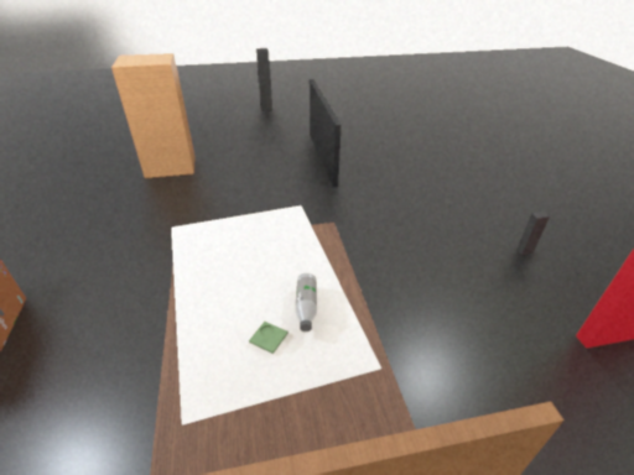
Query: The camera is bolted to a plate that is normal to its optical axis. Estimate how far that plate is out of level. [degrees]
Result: 51
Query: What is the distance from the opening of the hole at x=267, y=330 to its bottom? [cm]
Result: 0.5
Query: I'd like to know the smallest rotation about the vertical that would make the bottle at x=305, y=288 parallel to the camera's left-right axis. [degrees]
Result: 90
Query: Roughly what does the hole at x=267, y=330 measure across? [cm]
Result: 3.4
